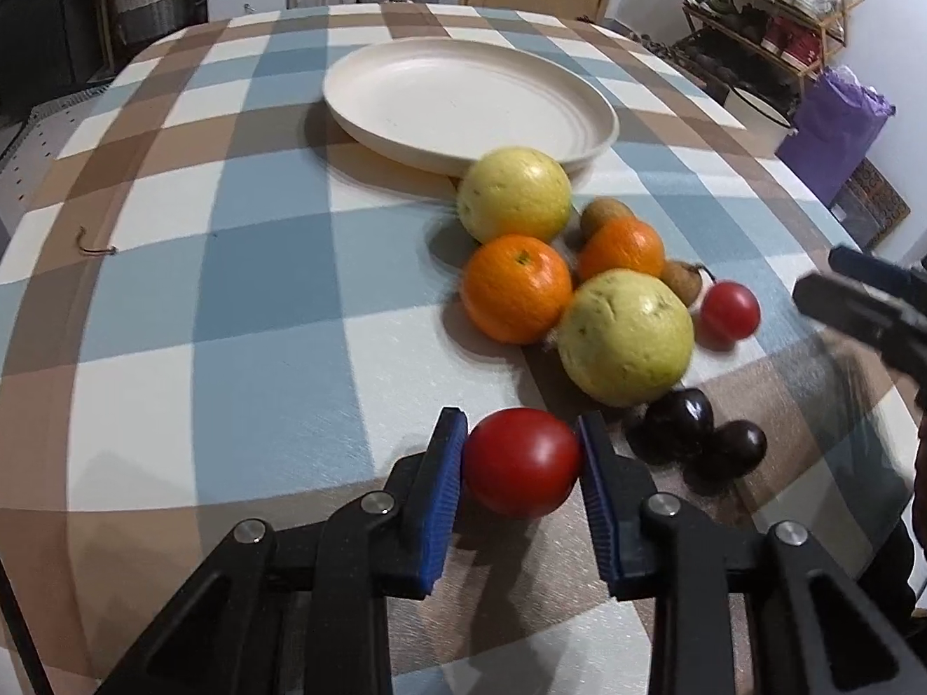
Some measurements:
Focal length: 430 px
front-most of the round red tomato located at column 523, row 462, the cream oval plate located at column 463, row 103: round red tomato
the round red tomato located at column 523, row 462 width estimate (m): 0.031
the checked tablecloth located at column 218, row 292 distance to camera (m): 0.150
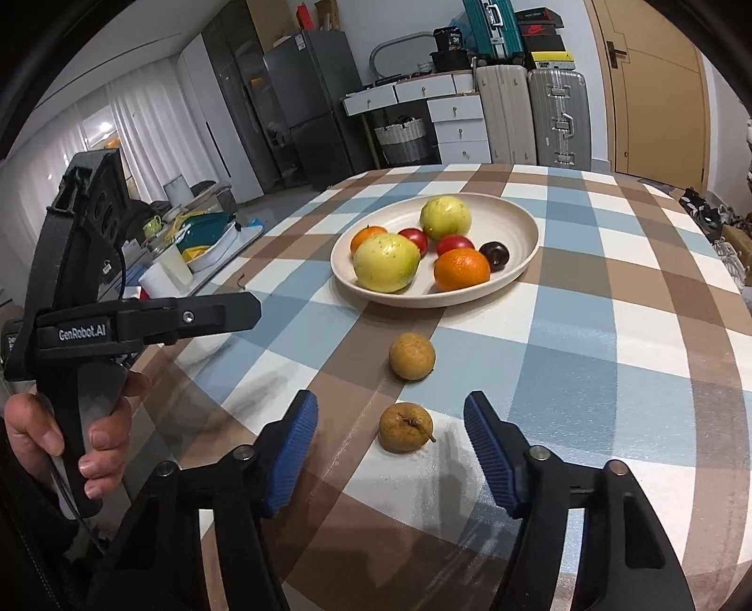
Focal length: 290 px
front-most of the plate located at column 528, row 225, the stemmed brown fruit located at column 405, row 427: stemmed brown fruit
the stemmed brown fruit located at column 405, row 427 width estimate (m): 0.028
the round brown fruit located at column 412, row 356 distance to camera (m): 0.163
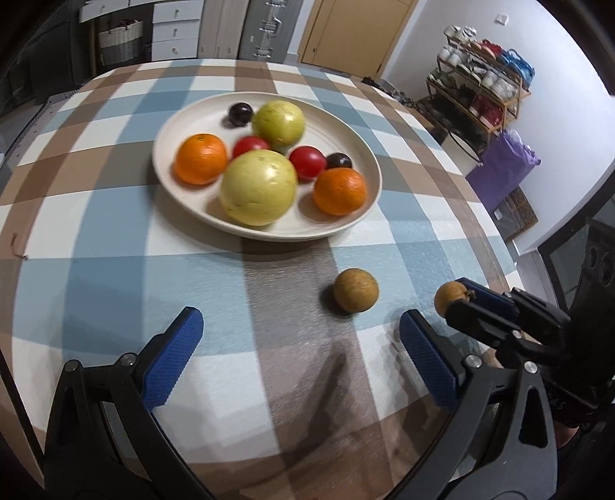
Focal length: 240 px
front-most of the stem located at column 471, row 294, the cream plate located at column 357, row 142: stem
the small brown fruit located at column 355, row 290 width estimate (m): 0.028
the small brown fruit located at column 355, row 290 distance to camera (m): 0.133
